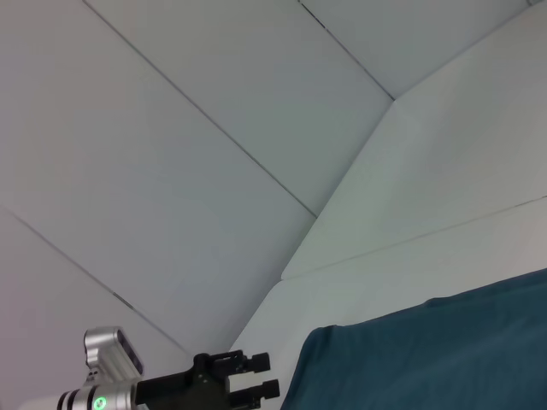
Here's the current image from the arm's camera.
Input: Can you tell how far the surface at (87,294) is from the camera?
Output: about 36.3 inches
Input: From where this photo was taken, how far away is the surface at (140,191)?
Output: about 39.1 inches
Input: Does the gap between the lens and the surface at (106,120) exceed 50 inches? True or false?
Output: false
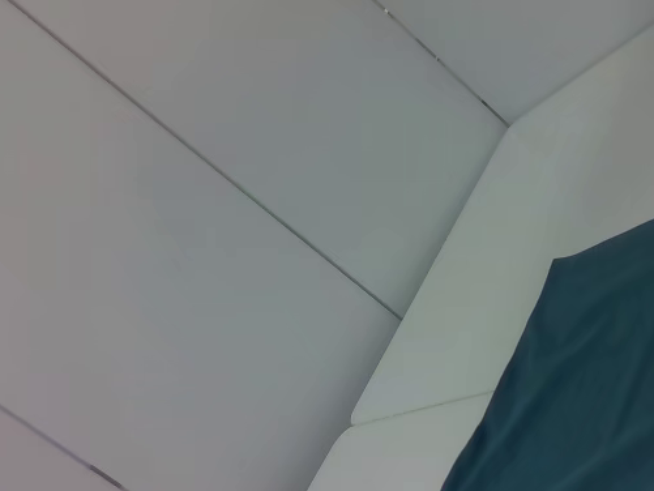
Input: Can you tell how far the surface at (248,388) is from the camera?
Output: about 40.0 inches
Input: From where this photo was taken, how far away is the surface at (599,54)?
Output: about 44.2 inches
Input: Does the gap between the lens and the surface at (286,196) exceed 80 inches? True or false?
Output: false
